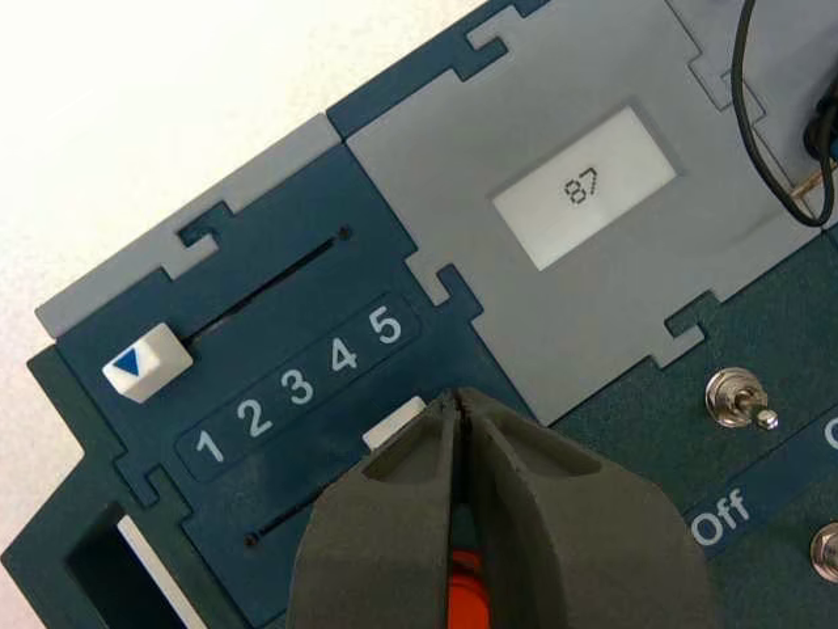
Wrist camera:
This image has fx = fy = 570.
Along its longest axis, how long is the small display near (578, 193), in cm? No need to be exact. approx. 5 centimeters
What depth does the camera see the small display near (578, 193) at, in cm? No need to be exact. approx. 16 centimeters
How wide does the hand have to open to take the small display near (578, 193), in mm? approx. 24 millimeters
